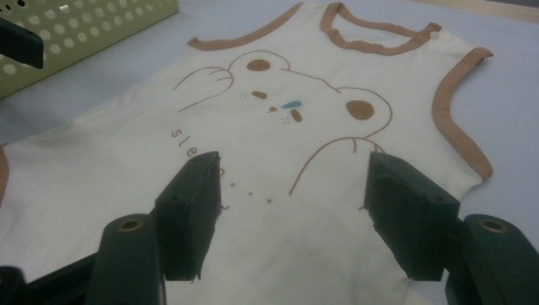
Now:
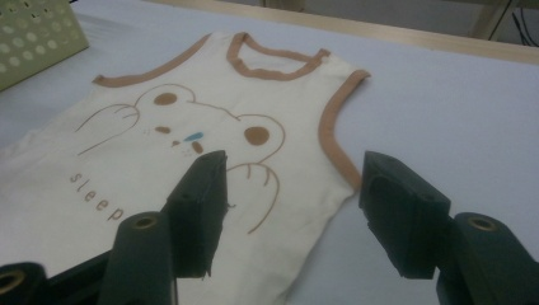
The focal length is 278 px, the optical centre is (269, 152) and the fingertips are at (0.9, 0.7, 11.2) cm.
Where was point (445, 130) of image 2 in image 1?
out of view
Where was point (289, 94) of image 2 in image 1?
[394, 69]
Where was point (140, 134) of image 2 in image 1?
[236, 97]
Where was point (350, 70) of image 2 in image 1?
[468, 48]
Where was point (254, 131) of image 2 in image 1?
[357, 105]
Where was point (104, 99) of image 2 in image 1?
[199, 61]
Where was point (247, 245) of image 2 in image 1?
[359, 222]
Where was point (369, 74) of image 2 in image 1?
[491, 53]
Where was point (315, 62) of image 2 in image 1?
[423, 38]
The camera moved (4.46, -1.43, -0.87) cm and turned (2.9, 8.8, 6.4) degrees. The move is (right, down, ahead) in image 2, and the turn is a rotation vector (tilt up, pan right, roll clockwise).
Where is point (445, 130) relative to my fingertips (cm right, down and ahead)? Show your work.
Match in image 1: out of view, so can't triangulate
Estimated depth ≈ 22.8 cm
Right of the camera ≈ 14.6 cm
Down from the camera ≈ -1.9 cm
Offset = (right, down, depth) - fingertips = (14.6, -1.9, 22.8) - (0.9, 0.7, 11.2) = (13.7, -2.6, 11.6) cm
Would closing now pinch that exact spot? no
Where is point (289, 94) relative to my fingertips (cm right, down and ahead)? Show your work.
Match in image 1: (394, 69)
Lens distortion: small
Without the rotation = (394, 69) rotated by (-2.9, -8.8, -6.4) degrees = (336, 78)
Parallax in x = 336 - 289 = 47 px
Pixels from centre = 336 - 269 = 67 px
Depth = (focal length · move right - pixels from centre · move ahead) / parallax = (278 · 4.46 - 67 · (-0.87)) / 47 = (1239.88 - (-58.29)) / 47 = 1298.17 / 47 = 27.6 cm
Right of the camera = (x - centre x) · depth / focal length = (289 - 269) · 27.6 / 278 = 2.0 cm
Down from the camera = (y - centre y) · depth / focal length = (94 - 152) · 27.6 / 278 = -5.8 cm
Offset = (right, down, depth) - fingertips = (2.0, -5.8, 27.6) - (0.9, 0.7, 11.2) = (1.1, -6.5, 16.4) cm
Would closing now pinch that exact spot? no
